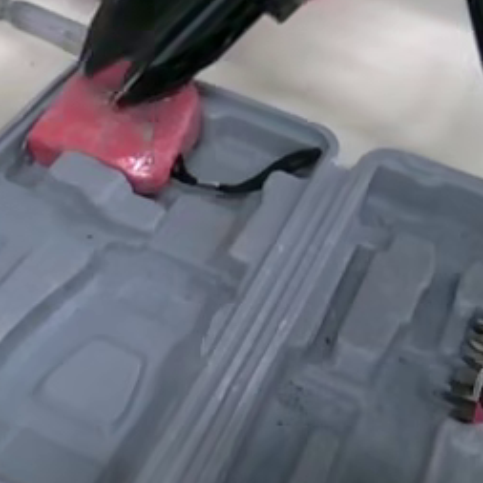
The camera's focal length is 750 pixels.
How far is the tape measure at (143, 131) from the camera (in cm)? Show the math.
True size ≈ 6.0 cm
Opposite edges: (53, 104), (193, 146)
Apparent size = √((193 − 53)² + (146 − 104)²) = 146 px
Depth = focal length × true size / apparent size = 750 × 6.0 / 146 = 30.8 cm
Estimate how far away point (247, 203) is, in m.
0.287
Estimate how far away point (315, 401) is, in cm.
23.0
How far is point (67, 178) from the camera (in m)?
0.283
